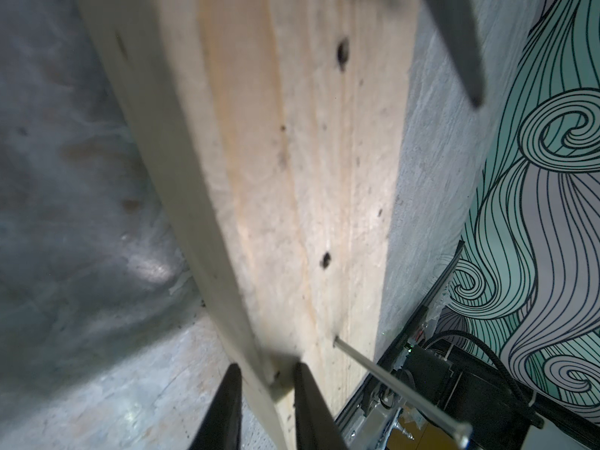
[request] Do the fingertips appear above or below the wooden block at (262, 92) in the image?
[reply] below
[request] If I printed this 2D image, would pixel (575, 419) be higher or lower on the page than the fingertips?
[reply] lower
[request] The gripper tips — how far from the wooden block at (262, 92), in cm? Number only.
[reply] 8.8
